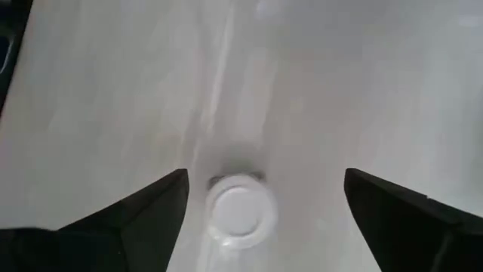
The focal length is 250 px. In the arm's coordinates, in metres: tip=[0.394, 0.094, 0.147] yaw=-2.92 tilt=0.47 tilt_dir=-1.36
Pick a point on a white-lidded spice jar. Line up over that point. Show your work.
White-lidded spice jar: at (241, 210)
Where the gripper would land: (254, 170)
Gap right in the picture ≈ -0.012 m
Gap up in the picture ≈ -0.022 m
Picture right, in the arm's axes = (cos(yaw), sin(yaw)) = (cos(-2.92), sin(-2.92)) = (-0.976, -0.220)
Picture up, in the arm's axes = (-sin(yaw), cos(yaw)) = (0.220, -0.976)
Move = gap right · picture right + gap up · picture up = -0.012 · (-0.976, -0.220) + (-0.022) · (0.220, -0.976) = (0.007, 0.024) m
Target = tip + move = (0.394, 0.094) + (0.007, 0.024) = (0.401, 0.118) m
Distance to move = √(0.007² + 0.024²) = 0.025 m
Already lined up (within 0.02 m)? 0.025 ≥ 0.02, so no
